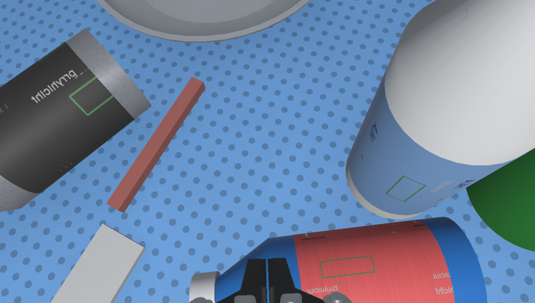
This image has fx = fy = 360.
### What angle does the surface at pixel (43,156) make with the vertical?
24 degrees.

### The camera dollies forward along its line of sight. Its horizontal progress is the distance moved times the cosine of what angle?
69 degrees.

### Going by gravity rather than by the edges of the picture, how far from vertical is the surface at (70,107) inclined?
47 degrees.

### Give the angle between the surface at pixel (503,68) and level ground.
63 degrees.

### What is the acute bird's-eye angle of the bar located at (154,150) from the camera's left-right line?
62 degrees.

